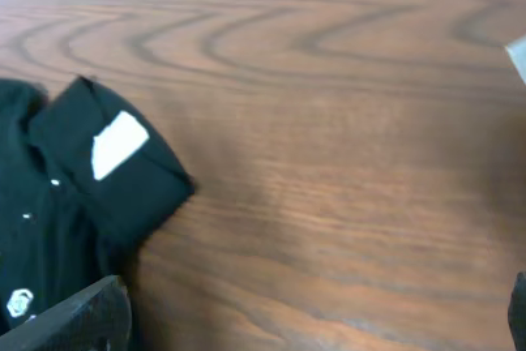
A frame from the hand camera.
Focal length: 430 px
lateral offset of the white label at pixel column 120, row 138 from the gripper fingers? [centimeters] 18.1 left
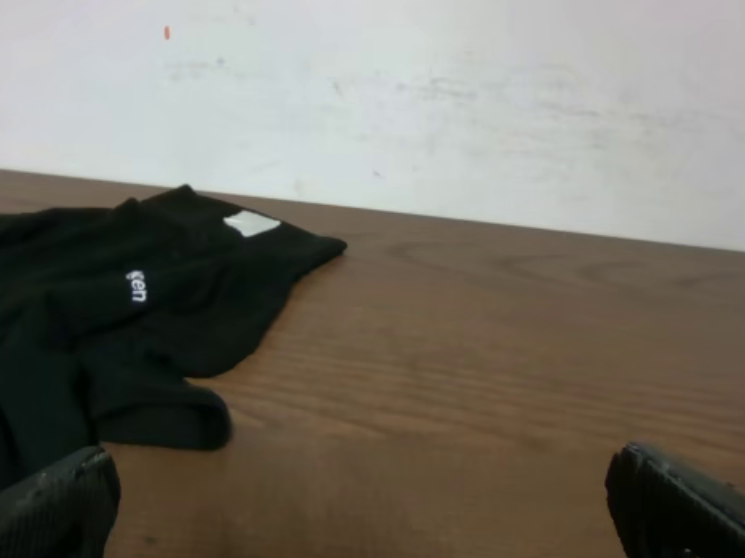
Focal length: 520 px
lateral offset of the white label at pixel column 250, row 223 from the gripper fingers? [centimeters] 11.4 left
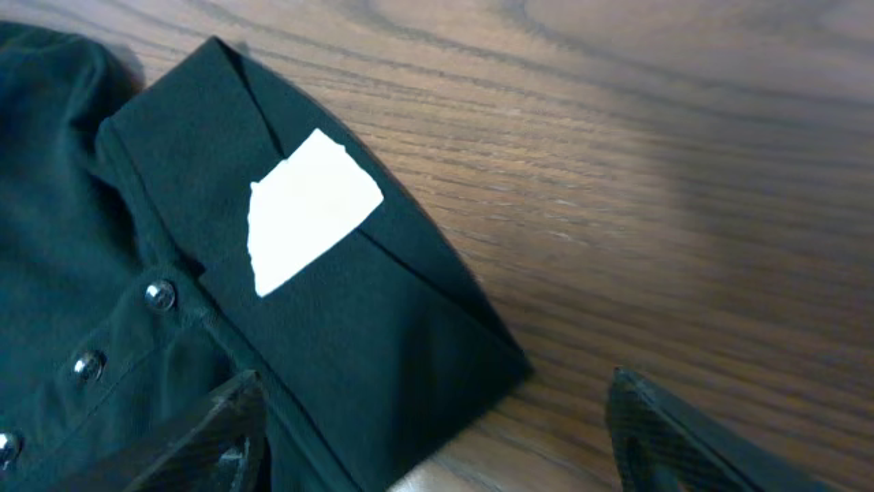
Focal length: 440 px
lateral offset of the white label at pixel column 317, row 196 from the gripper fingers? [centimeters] 4.5 left
